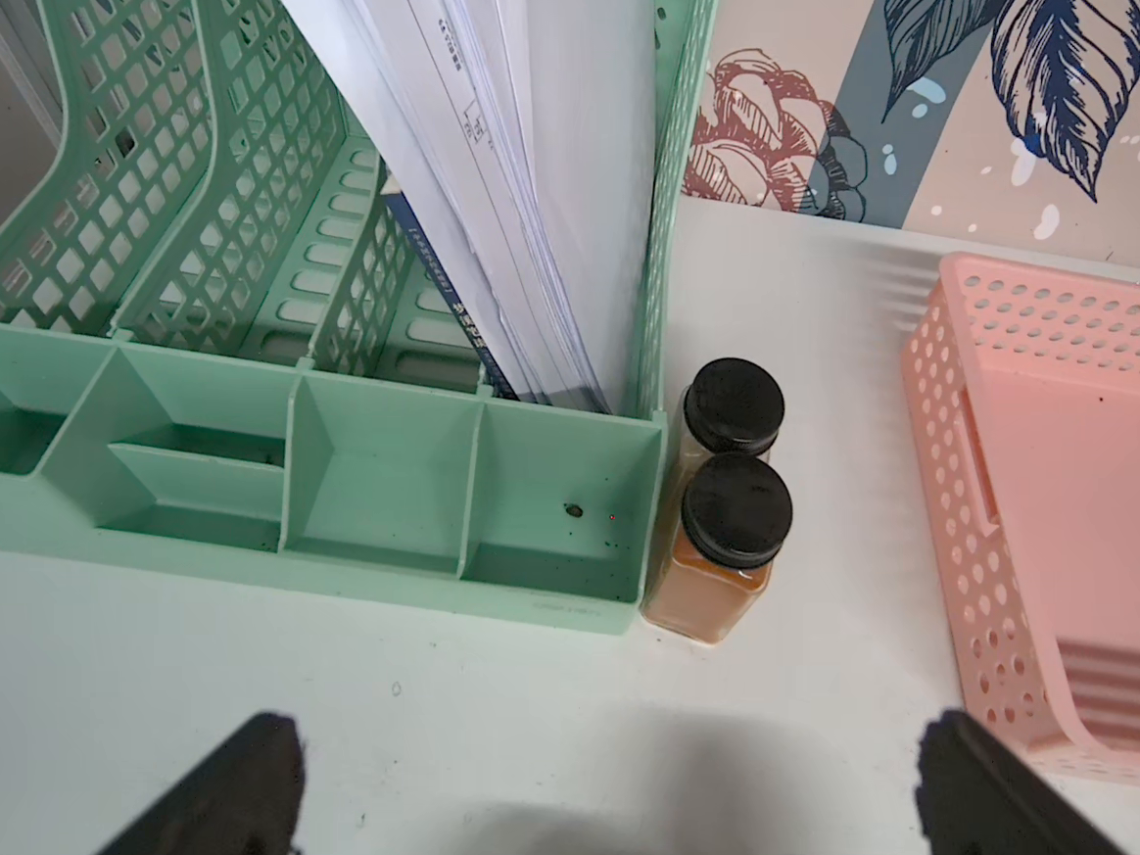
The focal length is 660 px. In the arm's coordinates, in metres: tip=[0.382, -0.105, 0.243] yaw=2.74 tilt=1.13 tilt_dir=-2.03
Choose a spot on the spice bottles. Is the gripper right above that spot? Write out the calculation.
Spice bottles: at (732, 501)
Spot straight below the gripper: (538, 847)
Offset right in the image ~ 0.064 m
Offset up in the image ~ 0.100 m
Image right, in the arm's axes = (cos(yaw), sin(yaw)) = (cos(2.74), sin(2.74)) = (-0.920, 0.391)
Image up, in the arm's axes = (-sin(yaw), cos(yaw)) = (-0.391, -0.920)
Move = offset right * image right + offset up * image up = 0.064 * (-0.920, 0.391) + 0.100 * (-0.391, -0.920) = (-0.098, -0.067) m
New position = tip + move = (0.382, -0.105) + (-0.098, -0.067) = (0.284, -0.172) m
Length of the move = sqrt((-0.098)**2 + (-0.067)**2) = 0.119 m
Lined up (within 0.02 m)? 0.119 >= 0.02, so no
